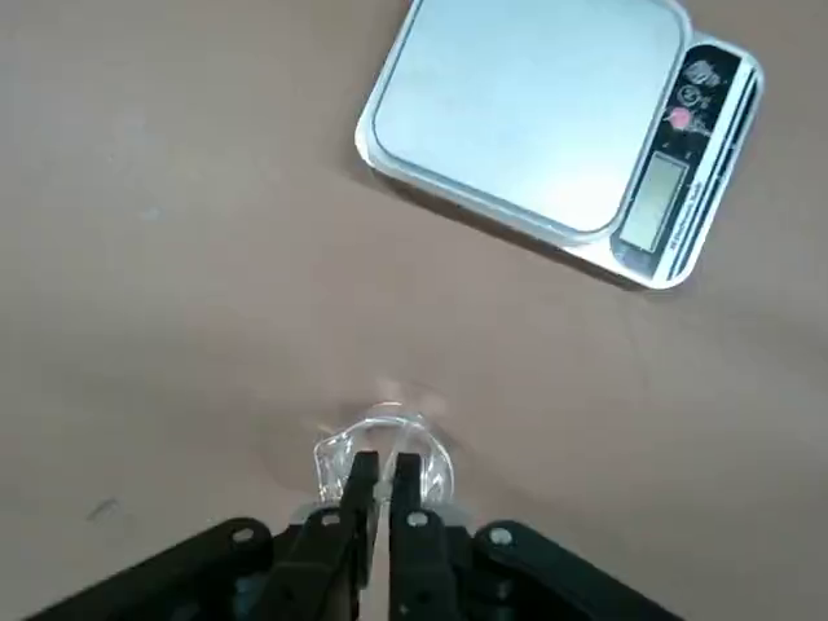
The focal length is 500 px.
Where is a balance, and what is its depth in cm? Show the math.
Pixel: (544, 123)
Endpoints: (399, 31), (732, 176)
Size in pixels = sqrt((732 - 399)^2 + (176 - 31)^2) = 363 px
Physical size ≈ 20.0 cm
Distance = focal length * physical size / size in pixels = 500 * 20.0 / 363 = 27.5 cm
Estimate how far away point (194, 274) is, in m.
0.29
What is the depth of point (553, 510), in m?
0.29
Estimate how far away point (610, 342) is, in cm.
29.4
